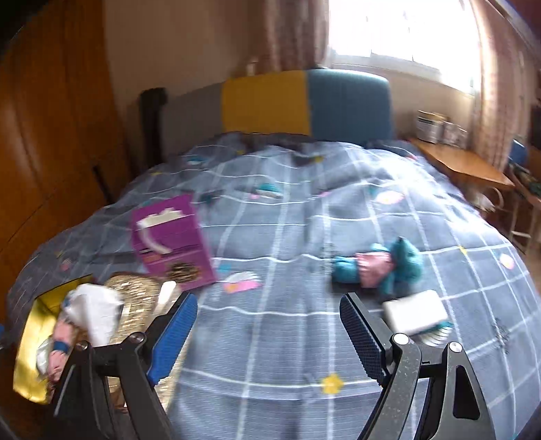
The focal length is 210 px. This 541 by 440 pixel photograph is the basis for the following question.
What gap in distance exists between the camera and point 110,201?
1.098 metres

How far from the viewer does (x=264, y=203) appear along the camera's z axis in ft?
1.769

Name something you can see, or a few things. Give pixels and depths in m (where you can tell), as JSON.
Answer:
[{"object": "white sponge", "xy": [415, 310], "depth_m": 0.229}, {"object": "grey checked quilt", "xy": [286, 340], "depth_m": 0.247}, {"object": "purple tissue box", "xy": [173, 239], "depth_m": 0.261}, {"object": "wooden desk", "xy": [459, 163]}]

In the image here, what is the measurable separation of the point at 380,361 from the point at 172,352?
0.086 m

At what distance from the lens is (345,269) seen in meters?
0.302

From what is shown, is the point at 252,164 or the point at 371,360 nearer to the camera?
the point at 371,360

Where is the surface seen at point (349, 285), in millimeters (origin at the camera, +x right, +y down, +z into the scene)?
(125, 102, 306)

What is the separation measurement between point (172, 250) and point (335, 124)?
2.624 ft

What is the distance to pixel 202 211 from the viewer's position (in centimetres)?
52.0

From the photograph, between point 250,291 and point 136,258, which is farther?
point 136,258

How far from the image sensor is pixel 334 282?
31.7 centimetres

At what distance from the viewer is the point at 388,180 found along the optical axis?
47.8 centimetres

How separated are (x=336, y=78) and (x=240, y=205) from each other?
27.58 inches

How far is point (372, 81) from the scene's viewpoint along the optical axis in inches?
27.57

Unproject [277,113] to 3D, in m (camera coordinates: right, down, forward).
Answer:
(0.032, -0.454, 0.823)

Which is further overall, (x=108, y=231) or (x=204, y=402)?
(x=108, y=231)

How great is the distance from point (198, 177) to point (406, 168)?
625 millimetres

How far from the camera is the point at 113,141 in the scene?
1.085 metres
